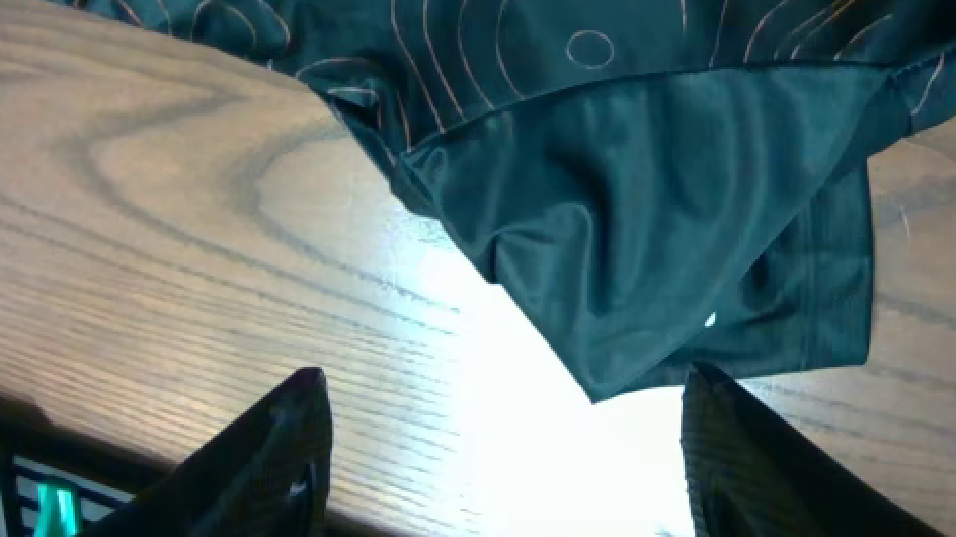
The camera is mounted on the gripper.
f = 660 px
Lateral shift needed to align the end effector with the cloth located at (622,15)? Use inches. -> 1.6 inches right.
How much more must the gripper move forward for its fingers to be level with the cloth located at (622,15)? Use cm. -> Approximately 15.3 centimetres.
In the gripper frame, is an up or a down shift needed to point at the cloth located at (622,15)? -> Up.
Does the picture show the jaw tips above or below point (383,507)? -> Above.
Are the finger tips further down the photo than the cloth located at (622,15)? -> Yes.
